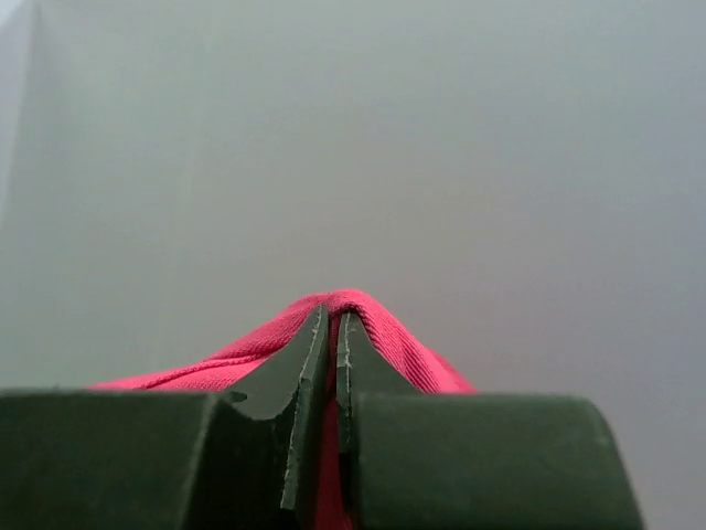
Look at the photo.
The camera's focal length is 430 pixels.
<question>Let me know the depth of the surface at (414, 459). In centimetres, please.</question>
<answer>around 3.2 centimeters</answer>
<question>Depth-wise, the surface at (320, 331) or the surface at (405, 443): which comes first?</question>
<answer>the surface at (405, 443)</answer>
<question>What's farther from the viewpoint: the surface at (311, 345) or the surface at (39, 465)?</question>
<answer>the surface at (311, 345)</answer>
